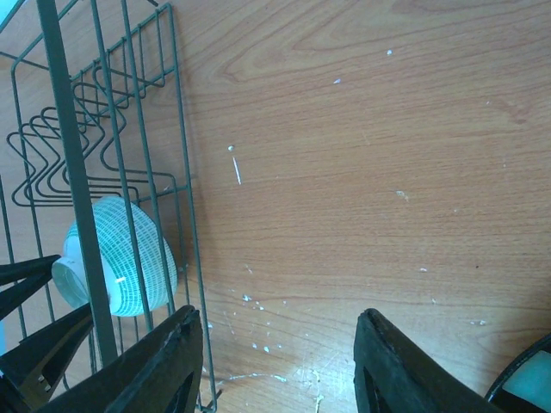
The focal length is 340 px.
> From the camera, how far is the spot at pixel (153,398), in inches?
Approximately 2.4 in.
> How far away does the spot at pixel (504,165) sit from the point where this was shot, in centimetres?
Approximately 17.2 cm.
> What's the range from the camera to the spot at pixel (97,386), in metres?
I'd estimate 0.053 m.
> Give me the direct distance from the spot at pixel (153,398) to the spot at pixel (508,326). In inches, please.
That's roughly 7.4 in.
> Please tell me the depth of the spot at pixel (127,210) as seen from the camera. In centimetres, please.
Depth: 24.4 cm.
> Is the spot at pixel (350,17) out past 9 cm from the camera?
Yes
